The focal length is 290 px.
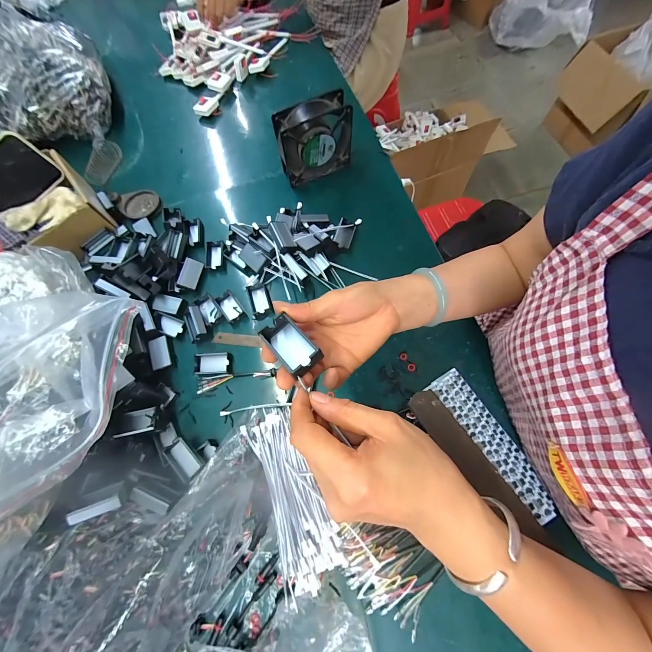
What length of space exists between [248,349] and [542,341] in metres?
0.36

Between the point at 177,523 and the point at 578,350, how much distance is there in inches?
15.18

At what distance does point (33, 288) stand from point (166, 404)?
0.659 feet

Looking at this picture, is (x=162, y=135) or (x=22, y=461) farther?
(x=162, y=135)

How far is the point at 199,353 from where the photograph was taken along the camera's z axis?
437 mm

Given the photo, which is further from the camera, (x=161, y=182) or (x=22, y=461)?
(x=161, y=182)

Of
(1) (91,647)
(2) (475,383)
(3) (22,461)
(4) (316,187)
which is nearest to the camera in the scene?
(3) (22,461)

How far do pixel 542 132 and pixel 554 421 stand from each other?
6.058 ft

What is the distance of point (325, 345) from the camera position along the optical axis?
280mm

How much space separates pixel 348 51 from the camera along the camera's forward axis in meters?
0.85

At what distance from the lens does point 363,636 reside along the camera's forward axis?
12.19 inches

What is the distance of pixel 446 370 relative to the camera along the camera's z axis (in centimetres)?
40.2

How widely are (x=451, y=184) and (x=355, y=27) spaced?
55.4cm

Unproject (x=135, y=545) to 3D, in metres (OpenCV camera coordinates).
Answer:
(-0.183, 0.211, 0.276)

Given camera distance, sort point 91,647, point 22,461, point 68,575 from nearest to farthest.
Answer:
1. point 22,461
2. point 91,647
3. point 68,575

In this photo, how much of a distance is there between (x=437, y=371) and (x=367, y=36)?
3.295 feet

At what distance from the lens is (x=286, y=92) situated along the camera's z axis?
65.5 cm

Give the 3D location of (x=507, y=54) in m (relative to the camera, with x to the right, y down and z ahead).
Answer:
(1.031, -1.540, 1.629)

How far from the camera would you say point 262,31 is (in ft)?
2.36

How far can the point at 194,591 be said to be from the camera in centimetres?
27.8

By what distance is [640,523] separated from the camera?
16.9 centimetres

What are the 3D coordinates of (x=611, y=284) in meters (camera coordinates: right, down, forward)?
(0.185, -0.027, 0.186)

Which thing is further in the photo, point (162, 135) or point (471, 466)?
point (162, 135)
